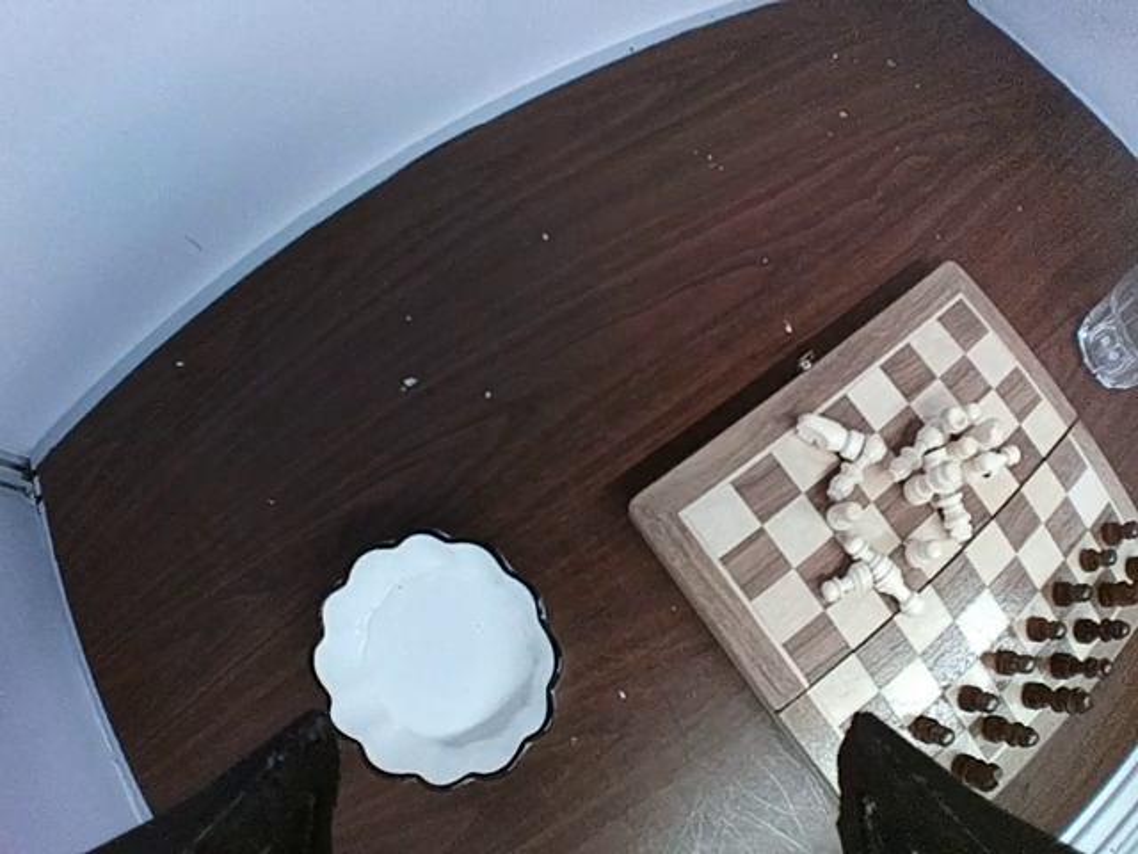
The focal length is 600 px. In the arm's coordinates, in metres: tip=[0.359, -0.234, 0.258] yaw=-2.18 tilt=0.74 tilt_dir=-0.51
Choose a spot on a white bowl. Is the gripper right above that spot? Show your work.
White bowl: pixel (436, 659)
Where the gripper would land: (628, 670)
Gap right in the image ≈ -0.112 m
Gap up in the image ≈ 0.003 m
Image right, in the arm's axes = (cos(yaw), sin(yaw)) = (cos(-2.18), sin(-2.18)) = (-0.572, -0.820)
Image up, in the arm's axes = (-sin(yaw), cos(yaw)) = (0.820, -0.572)
Move = gap right * image right + gap up * image up = -0.112 * (-0.572, -0.820) + 0.003 * (0.820, -0.572) = (0.067, 0.090) m
Goal = tip + move = (0.359, -0.234) + (0.067, 0.090) = (0.426, -0.144) m
Distance to move = sqrt(0.067^2 + 0.090^2) = 0.112 m
Lined up (within 0.02 m)? 0.112 >= 0.02, so no
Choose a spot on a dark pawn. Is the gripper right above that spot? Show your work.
Dark pawn: pixel (982, 774)
Where the gripper would land: (628, 670)
Gap right in the image ≈ 0.196 m
Gap up in the image ≈ -0.071 m
Image right, in the arm's axes = (cos(yaw), sin(yaw)) = (cos(-2.18), sin(-2.18)) = (-0.572, -0.820)
Image up, in the arm's axes = (-sin(yaw), cos(yaw)) = (0.820, -0.572)
Move = gap right * image right + gap up * image up = 0.196 * (-0.572, -0.820) + (-0.071) * (0.820, -0.572) = (-0.170, -0.120) m
Goal = tip + move = (0.359, -0.234) + (-0.170, -0.120) = (0.189, -0.354) m
Distance to move = sqrt((-0.170)^2 + (-0.120)^2) = 0.208 m
Lined up (within 0.02 m)? 0.208 >= 0.02, so no
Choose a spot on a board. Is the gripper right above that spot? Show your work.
Board: pixel (733, 523)
Where the gripper would land: (628, 670)
Gap right in the image ≈ 0.059 m
Gap up in the image ≈ 0.080 m
Image right, in the arm's axes = (cos(yaw), sin(yaw)) = (cos(-2.18), sin(-2.18)) = (-0.572, -0.820)
Image up, in the arm's axes = (-sin(yaw), cos(yaw)) = (0.820, -0.572)
Move = gap right * image right + gap up * image up = 0.059 * (-0.572, -0.820) + 0.080 * (0.820, -0.572) = (0.032, -0.094) m
Goal = tip + move = (0.359, -0.234) + (0.032, -0.094) = (0.391, -0.328) m
Distance to move = sqrt(0.032^2 + (-0.094)^2) = 0.099 m
Lined up (within 0.02 m)? 0.099 >= 0.02, so no
